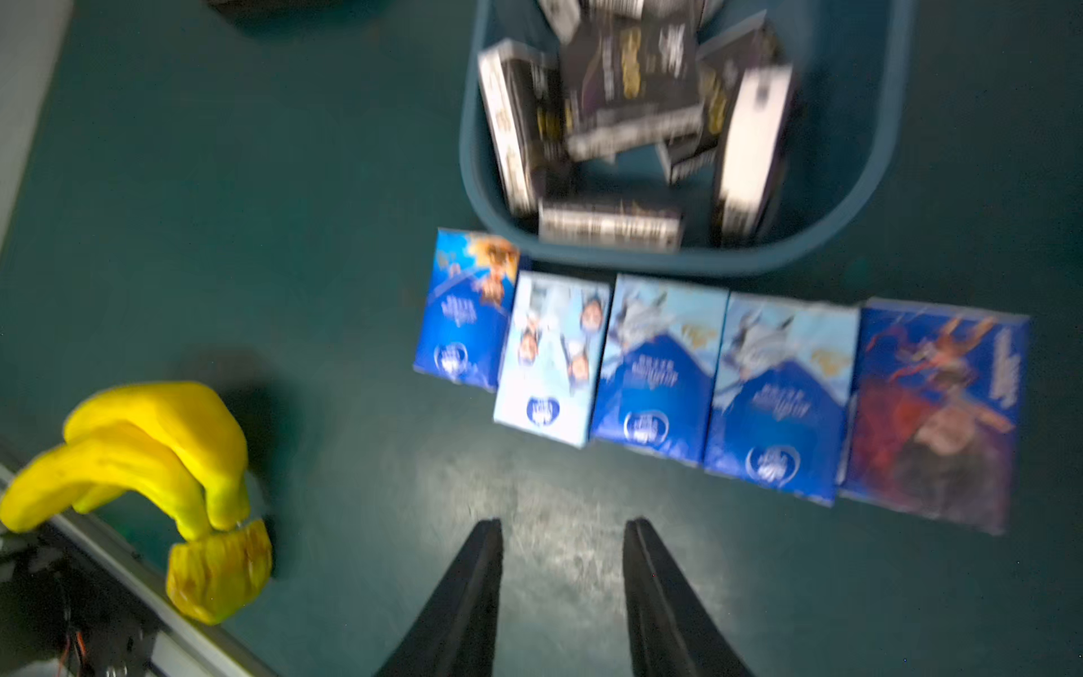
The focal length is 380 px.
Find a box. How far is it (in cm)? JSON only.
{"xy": [562, 306], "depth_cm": 18.6}
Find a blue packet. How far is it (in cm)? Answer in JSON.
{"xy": [660, 358], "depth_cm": 17.1}
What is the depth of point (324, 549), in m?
0.245
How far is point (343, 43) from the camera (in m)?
0.276
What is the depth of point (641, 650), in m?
0.083
